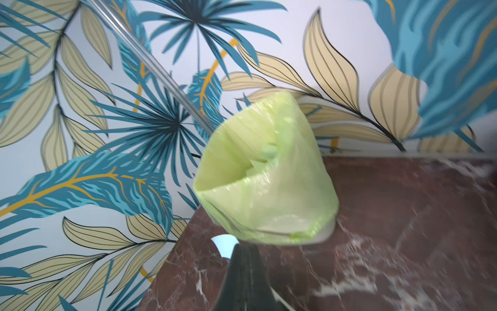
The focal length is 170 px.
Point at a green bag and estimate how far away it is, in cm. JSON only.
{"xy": [263, 185], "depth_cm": 23.5}
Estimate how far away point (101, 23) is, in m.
0.562
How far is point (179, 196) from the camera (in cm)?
75.3
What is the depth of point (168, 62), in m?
0.630
